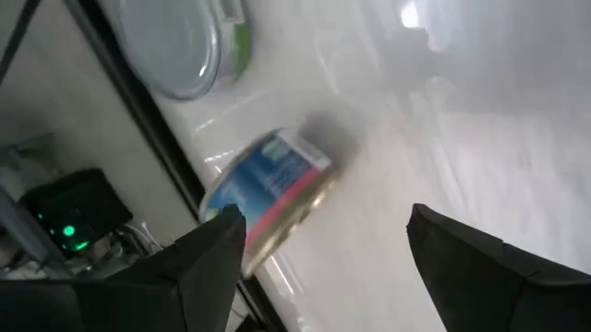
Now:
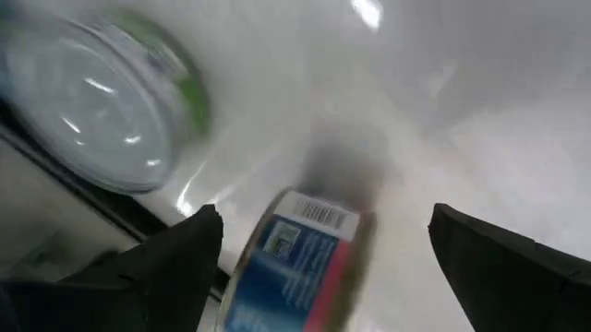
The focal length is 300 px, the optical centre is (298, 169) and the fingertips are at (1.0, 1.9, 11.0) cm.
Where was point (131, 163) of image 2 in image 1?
[175, 74]
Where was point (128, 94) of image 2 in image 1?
[197, 21]
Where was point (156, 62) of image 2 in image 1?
[227, 7]
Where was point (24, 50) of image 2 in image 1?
out of view
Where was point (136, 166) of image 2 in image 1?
[178, 77]
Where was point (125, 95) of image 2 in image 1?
[194, 21]
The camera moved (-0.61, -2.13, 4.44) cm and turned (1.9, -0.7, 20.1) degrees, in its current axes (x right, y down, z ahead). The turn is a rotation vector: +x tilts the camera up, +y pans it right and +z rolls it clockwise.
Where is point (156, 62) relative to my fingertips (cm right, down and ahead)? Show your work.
In image 1: (227, 7)
Lens distortion: small
With the camera's turn undone = (227, 7) rotated by (-1.9, 0.7, -20.1) degrees = (183, 53)
Disparity in x = 183 - 156 = 27 px
Pixels from centre = 183 - 298 = -115 px
Depth = (focal length * move right - pixels from centre * move ahead) / disparity = (300 * (-0.61) - (-115) * 4.44) / 27 = (-183 - (-510.6)) / 27 = 327.6 / 27 = 12.1 cm
Right of the camera = (x - centre x) * depth / focal length = (156 - 298) * 12.1 / 300 = -5.7 cm
Down from the camera = (y - centre y) * depth / focal length = (62 - 169) * 12.1 / 300 = -4.3 cm
From the fingertips = (right, down, depth) - fingertips = (-5.7, -4.3, 12.1) - (1.0, 1.9, 11.0) = (-6.7, -6.2, 1.1) cm
Would closing now pinch that exact spot? no
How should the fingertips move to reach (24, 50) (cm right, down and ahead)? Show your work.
In image 1: out of view, so can't triangulate
Depth: about 12.6 cm
Right of the camera = (x - centre x) * depth / focal length = (24 - 298) * 12.6 / 300 = -11.5 cm
Down from the camera = (y - centre y) * depth / focal length = (50 - 169) * 12.6 / 300 = -5.0 cm
From the fingertips = (right, down, depth) - fingertips = (-11.5, -5.0, 12.6) - (1.0, 1.9, 11.0) = (-12.5, -6.9, 1.6) cm
Would closing now pinch that exact spot? no
